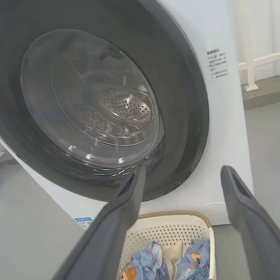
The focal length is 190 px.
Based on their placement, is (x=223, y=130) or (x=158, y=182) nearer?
(x=223, y=130)

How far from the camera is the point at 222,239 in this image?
0.51m

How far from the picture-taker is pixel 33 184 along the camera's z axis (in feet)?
4.61

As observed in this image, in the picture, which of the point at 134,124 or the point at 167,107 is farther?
the point at 134,124

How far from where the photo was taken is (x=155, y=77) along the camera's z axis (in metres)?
0.33

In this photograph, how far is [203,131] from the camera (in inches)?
12.90

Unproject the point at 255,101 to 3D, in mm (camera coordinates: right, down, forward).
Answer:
(670, -231, 1046)

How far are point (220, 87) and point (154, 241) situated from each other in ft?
1.45

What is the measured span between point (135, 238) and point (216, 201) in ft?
0.91

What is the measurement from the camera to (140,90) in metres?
0.40

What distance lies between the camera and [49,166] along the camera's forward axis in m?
0.52

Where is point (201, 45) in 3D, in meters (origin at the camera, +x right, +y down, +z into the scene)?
(0.098, -0.151, 0.305)

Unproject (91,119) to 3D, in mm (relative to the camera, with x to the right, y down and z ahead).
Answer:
(-114, -47, 492)

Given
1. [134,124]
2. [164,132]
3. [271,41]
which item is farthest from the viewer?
[271,41]

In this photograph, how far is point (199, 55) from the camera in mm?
313

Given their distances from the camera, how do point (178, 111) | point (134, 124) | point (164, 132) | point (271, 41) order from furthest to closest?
point (271, 41) → point (134, 124) → point (164, 132) → point (178, 111)

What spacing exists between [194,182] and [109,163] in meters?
0.22

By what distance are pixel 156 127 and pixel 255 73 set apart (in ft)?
3.69

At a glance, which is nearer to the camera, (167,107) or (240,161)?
(167,107)

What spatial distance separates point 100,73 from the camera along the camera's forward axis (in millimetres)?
410

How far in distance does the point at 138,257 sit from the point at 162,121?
37.2 centimetres

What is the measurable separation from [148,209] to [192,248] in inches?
6.59

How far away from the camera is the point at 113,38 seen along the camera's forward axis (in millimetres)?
316
